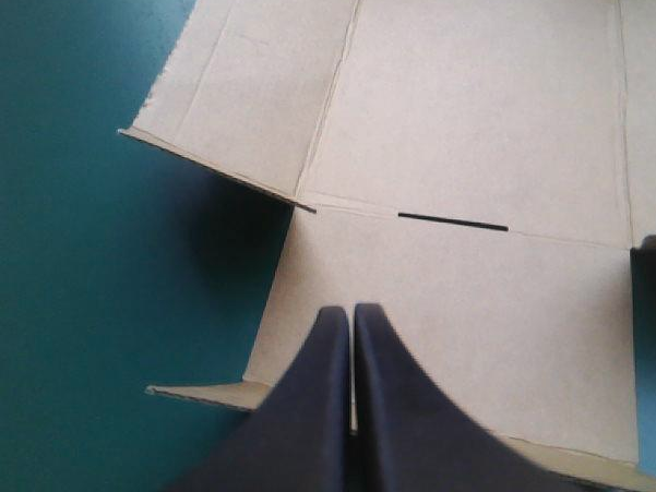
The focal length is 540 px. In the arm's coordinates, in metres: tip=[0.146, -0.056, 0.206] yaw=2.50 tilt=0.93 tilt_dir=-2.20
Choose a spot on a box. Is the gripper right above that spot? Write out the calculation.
Box: pixel (470, 99)
Where the gripper would land: (361, 445)
Offset right in the image ~ 0.076 m
Offset up in the image ~ 0.189 m
Image right, in the arm's axes = (cos(yaw), sin(yaw)) = (cos(2.50), sin(2.50)) = (-0.801, 0.598)
Image up, in the arm's axes = (-sin(yaw), cos(yaw)) = (-0.598, -0.801)
Move = offset right * image right + offset up * image up = 0.076 * (-0.801, 0.598) + 0.189 * (-0.598, -0.801) = (-0.174, -0.106) m
Goal = tip + move = (0.146, -0.056) + (-0.174, -0.106) = (-0.028, -0.162) m
Distance to move = sqrt((-0.174)**2 + (-0.106)**2) = 0.204 m
Lined up (within 0.02 m)? 0.204 >= 0.02, so no
